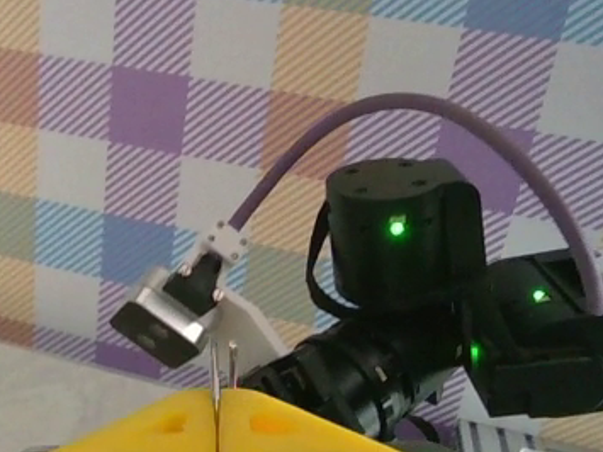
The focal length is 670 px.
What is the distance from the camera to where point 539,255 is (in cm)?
38.6

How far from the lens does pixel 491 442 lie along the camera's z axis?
2.534ft

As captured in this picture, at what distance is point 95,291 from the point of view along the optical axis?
2.652 feet

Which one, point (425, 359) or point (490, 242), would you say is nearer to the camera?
point (425, 359)

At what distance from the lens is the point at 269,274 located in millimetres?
769

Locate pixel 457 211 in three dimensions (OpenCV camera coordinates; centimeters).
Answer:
(7.0, -0.7, 31.7)

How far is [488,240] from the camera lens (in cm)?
72.7

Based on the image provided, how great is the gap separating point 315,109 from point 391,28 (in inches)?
4.34

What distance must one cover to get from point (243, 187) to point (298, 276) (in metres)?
0.12

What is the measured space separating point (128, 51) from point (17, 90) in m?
0.15

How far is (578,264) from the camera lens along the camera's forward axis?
0.35 meters

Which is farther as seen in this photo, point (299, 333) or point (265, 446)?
point (299, 333)

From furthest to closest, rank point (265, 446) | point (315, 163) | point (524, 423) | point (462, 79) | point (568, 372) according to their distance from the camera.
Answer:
1. point (524, 423)
2. point (315, 163)
3. point (462, 79)
4. point (568, 372)
5. point (265, 446)

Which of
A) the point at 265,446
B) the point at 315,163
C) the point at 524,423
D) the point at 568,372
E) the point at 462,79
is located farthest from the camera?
the point at 524,423

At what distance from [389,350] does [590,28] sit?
1.479 feet

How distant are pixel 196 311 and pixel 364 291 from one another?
8.1 cm

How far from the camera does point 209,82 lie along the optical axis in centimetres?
69.4

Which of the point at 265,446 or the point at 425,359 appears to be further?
the point at 425,359

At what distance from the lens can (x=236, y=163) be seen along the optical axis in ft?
2.38

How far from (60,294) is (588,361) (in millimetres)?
655

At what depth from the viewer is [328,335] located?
0.33 m

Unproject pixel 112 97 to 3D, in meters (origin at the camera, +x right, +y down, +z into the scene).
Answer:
(-0.208, -0.142, 0.713)

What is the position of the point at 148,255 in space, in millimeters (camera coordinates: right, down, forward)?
(-181, 35, 782)
